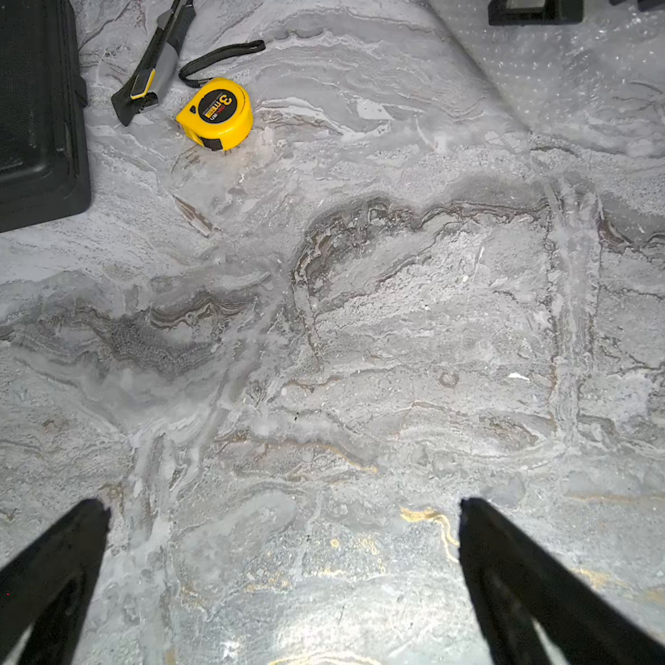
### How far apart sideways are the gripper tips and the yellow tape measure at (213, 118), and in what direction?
Around 6.3 cm left.

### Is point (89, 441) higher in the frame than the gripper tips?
Yes.

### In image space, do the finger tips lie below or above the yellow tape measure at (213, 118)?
The finger tips appear below the yellow tape measure at (213, 118) in the photo.

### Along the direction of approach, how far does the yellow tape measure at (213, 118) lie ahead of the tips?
Roughly 30.1 cm.

